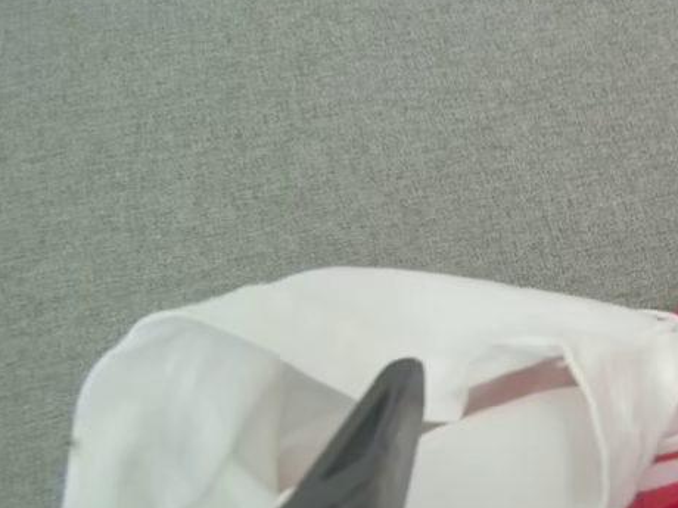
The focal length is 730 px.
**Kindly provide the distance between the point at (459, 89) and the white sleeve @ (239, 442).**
13.1 centimeters

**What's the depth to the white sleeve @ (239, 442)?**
13.1 centimeters

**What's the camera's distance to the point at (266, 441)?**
13.3 centimeters

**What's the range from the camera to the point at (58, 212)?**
22.4 centimeters

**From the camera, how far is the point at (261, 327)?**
13.2 centimeters

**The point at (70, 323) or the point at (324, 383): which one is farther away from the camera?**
the point at (70, 323)

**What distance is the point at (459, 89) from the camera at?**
21.9 centimeters

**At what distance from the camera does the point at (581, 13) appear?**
22.4 centimeters

